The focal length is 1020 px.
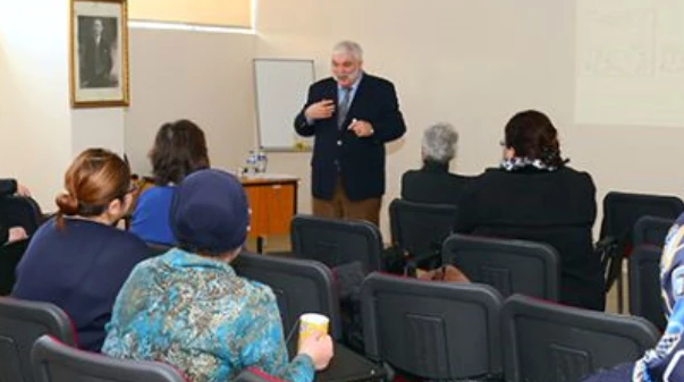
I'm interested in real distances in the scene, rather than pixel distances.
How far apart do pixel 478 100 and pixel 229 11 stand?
8.27ft

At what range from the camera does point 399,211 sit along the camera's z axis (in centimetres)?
579

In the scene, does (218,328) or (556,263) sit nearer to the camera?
(218,328)

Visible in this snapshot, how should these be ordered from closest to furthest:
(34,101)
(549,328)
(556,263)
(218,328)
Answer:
(218,328) → (549,328) → (556,263) → (34,101)

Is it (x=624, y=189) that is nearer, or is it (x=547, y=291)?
(x=547, y=291)

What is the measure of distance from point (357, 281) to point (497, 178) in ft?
2.61

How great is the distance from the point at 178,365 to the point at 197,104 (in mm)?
6869

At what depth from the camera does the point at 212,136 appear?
9.38 m

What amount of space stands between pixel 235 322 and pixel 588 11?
255 inches

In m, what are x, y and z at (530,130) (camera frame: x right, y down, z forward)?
(0.74, -0.23, 4.20)

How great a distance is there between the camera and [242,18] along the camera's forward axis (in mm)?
9859

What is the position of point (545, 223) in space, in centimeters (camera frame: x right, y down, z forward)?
(82, 14, 429)

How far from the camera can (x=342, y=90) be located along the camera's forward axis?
6.78 m

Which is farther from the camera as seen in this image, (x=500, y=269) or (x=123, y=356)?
(x=500, y=269)

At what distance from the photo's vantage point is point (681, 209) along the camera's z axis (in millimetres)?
5968

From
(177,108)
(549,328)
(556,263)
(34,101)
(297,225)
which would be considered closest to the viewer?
(549,328)

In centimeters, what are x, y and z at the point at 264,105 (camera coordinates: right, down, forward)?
(-73, -80, 963)

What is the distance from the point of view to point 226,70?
31.2 ft

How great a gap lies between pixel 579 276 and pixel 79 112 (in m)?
4.19

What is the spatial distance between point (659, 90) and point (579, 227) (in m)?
4.10

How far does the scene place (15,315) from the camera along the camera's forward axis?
9.42 ft

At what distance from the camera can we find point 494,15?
344 inches

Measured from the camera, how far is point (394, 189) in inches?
371
